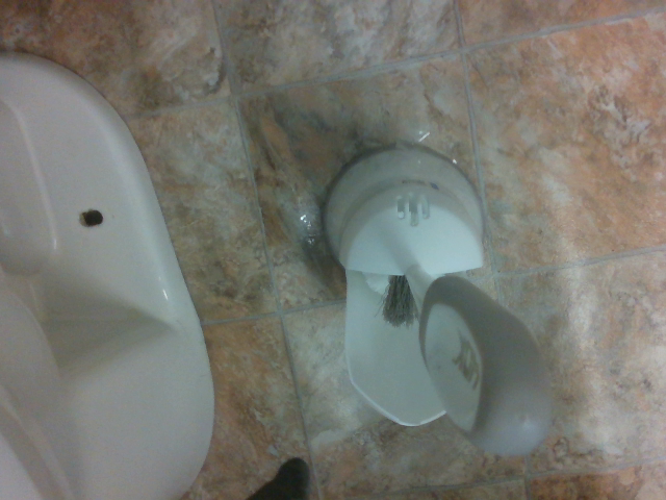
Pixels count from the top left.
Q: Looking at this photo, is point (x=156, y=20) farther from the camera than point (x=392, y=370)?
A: yes
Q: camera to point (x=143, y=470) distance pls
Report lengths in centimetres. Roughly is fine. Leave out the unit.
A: 51
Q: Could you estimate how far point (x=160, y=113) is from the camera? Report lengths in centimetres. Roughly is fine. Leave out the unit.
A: 56
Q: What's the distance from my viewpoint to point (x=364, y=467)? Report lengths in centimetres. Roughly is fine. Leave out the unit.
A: 61
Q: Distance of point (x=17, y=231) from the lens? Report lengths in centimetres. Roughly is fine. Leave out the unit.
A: 56
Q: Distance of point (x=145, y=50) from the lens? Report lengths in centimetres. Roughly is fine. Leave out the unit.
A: 55
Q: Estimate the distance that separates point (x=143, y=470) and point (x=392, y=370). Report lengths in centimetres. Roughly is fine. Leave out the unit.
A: 23
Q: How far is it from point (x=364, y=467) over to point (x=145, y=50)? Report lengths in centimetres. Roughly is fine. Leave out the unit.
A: 43
